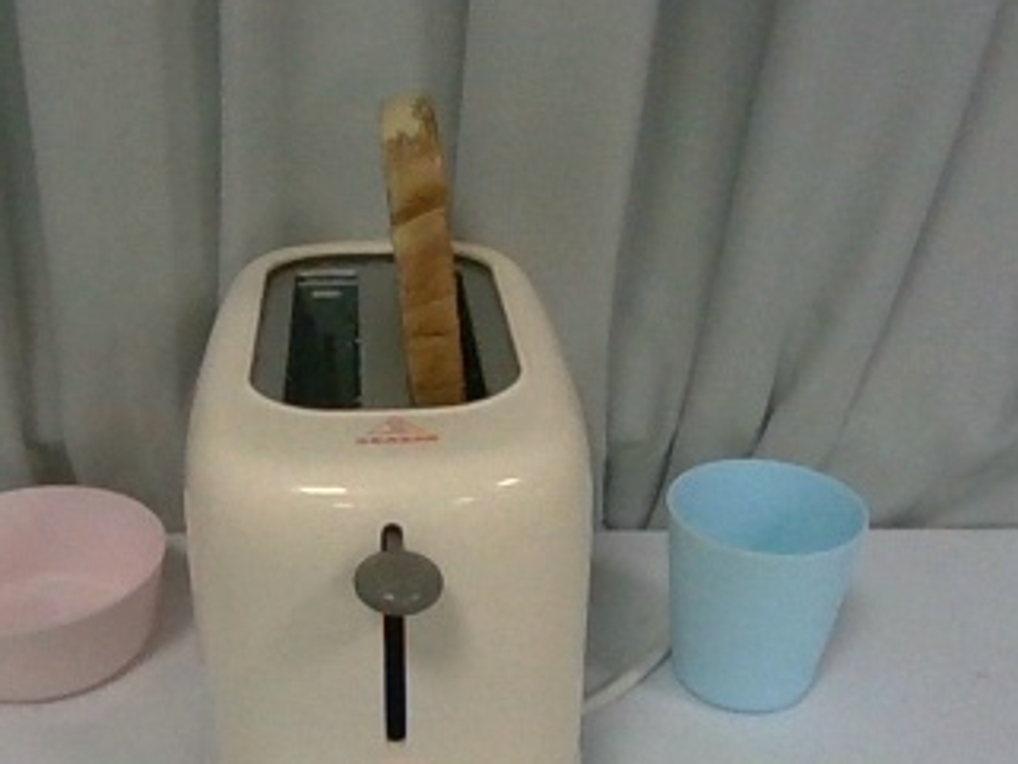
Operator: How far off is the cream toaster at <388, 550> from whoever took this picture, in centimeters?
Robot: 35.3 centimeters
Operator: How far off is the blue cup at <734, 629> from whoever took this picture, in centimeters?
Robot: 48.8 centimeters
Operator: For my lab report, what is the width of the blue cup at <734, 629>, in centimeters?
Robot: 6.6 centimeters
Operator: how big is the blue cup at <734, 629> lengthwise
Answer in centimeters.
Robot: 10.2 centimeters
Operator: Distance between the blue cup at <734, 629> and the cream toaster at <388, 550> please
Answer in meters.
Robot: 0.196 meters
